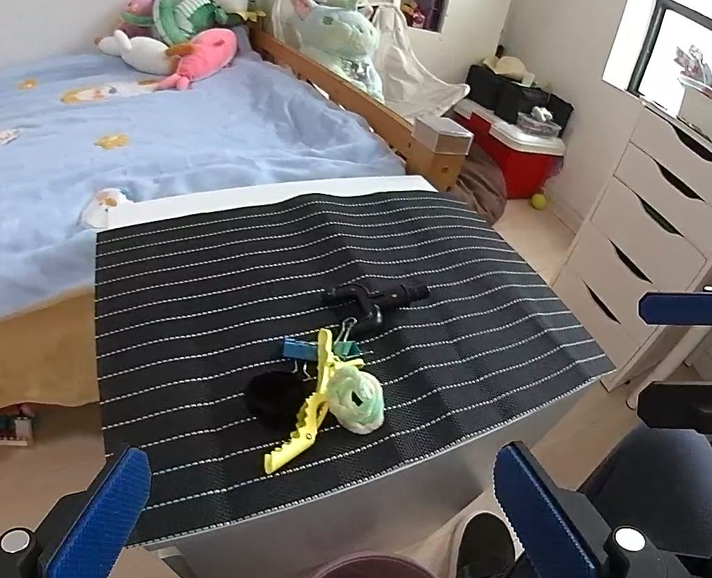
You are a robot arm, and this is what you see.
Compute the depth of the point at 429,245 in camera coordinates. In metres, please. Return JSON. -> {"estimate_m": 0.433}
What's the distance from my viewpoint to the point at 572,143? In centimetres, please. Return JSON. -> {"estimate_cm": 156.8}
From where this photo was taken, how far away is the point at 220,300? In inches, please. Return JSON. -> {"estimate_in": 12.7}
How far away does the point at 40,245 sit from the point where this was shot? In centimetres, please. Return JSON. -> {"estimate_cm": 43.2}
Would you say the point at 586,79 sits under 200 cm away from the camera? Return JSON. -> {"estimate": true}
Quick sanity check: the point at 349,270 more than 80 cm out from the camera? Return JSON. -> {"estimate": false}
